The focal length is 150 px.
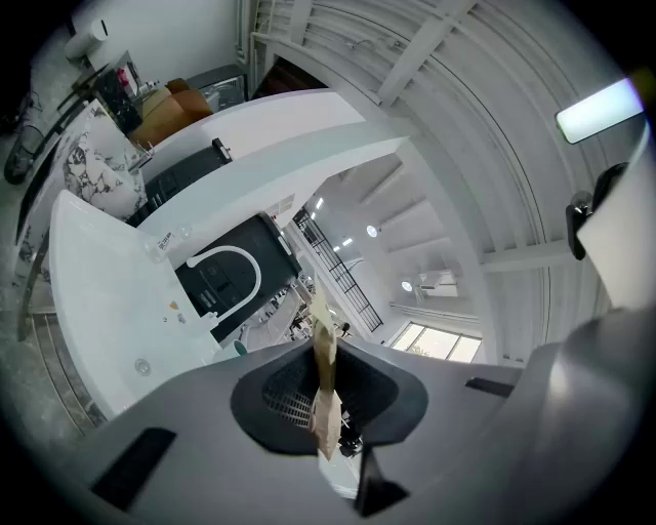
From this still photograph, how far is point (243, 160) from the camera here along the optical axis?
0.600m

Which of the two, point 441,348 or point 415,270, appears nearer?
point 441,348

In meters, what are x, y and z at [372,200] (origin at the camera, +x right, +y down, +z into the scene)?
(1.952, -2.542, 5.851)

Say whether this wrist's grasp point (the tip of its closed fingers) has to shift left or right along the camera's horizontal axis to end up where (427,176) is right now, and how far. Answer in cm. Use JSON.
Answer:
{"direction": "right", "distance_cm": 90.0}

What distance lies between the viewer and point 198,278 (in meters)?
0.742

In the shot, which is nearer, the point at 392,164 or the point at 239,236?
the point at 239,236

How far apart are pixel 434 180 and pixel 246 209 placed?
4.794 feet

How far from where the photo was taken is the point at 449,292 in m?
4.472

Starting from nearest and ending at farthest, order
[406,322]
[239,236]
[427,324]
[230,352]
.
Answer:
[230,352] → [239,236] → [427,324] → [406,322]

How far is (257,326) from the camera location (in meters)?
1.067

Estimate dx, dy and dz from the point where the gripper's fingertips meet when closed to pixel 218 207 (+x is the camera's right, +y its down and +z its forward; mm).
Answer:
(-449, -286, 445)

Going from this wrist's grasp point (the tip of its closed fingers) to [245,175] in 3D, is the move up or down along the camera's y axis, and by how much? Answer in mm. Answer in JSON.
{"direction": "up", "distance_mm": 446}

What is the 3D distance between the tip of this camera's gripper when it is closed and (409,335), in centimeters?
688.4

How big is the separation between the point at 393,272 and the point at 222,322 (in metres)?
6.897

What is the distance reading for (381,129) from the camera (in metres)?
0.896

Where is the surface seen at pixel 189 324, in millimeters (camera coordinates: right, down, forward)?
(-452, 206, 400)

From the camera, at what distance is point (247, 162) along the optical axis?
1.982ft

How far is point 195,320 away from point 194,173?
95.4 centimetres

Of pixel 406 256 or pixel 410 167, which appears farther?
pixel 406 256

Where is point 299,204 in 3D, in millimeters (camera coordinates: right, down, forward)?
(-568, -1365, 3441)

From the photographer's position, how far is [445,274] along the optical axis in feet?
14.221

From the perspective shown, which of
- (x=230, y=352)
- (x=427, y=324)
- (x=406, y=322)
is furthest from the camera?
(x=406, y=322)

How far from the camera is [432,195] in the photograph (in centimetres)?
117.6

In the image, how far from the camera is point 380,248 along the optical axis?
6.520 metres

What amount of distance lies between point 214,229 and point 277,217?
8.103 feet

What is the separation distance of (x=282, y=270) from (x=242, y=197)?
508mm

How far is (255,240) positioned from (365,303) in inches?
244.57
